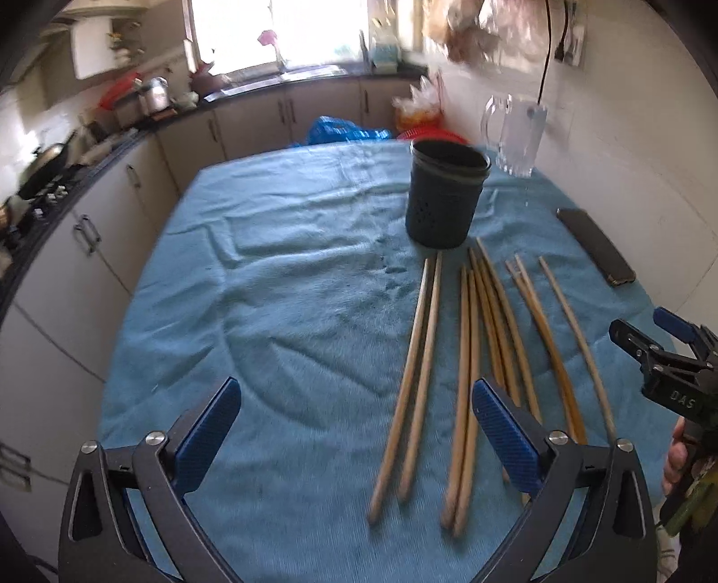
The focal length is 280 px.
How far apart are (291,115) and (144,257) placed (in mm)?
980

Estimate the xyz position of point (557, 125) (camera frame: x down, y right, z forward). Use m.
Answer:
(-0.436, 0.504, 0.449)

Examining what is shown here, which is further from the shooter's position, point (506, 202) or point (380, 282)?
point (506, 202)

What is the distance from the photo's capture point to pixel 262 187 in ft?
1.293

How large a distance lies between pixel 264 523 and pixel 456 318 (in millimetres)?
227

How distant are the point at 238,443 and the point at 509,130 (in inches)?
23.62

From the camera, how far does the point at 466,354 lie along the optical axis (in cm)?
20.9

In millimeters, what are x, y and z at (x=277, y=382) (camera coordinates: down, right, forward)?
(65, -62, 202)

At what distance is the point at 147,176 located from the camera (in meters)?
0.964

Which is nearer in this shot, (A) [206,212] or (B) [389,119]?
(A) [206,212]

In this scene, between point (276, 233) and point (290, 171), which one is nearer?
point (276, 233)

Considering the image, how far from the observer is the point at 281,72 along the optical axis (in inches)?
47.67

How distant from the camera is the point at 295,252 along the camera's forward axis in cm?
29.2

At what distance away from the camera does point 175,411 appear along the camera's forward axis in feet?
0.588

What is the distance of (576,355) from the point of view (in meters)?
0.202

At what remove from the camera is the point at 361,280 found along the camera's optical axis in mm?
266

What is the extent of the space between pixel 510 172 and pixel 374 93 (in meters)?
1.039
